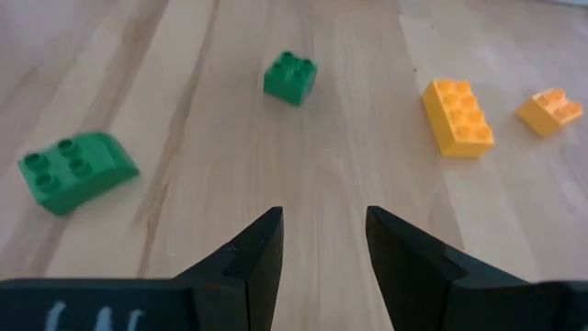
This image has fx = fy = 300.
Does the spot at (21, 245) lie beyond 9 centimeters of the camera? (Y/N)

Y

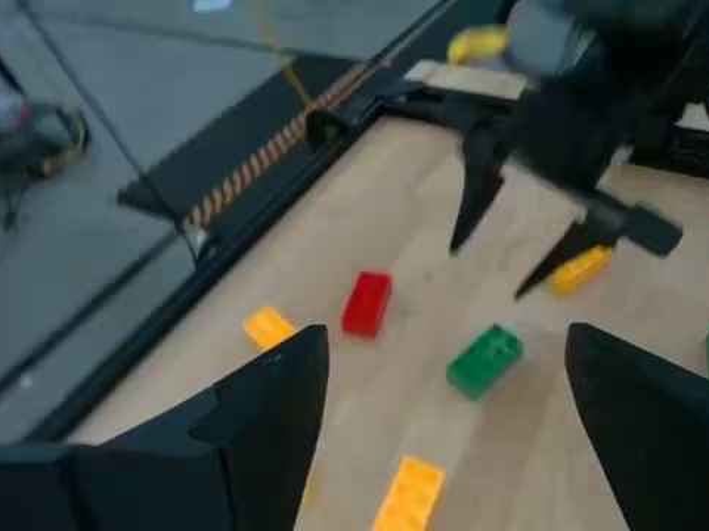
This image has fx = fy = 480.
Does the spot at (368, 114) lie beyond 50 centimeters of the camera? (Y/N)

Y

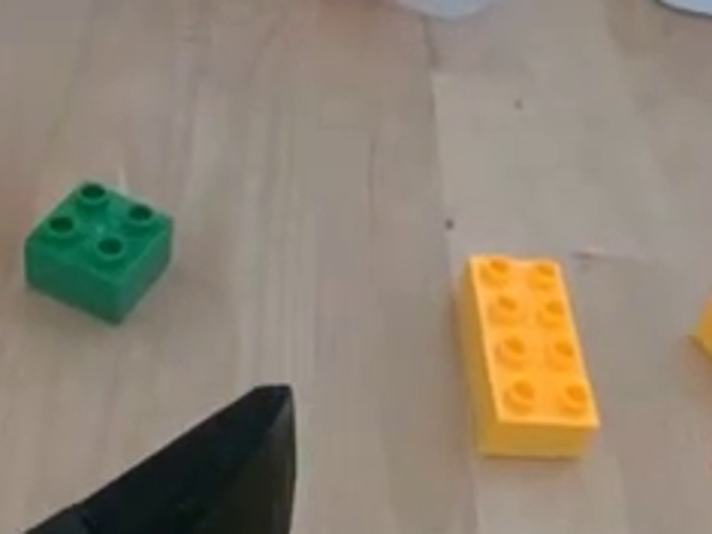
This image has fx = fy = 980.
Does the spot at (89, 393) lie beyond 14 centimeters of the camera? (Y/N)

Y

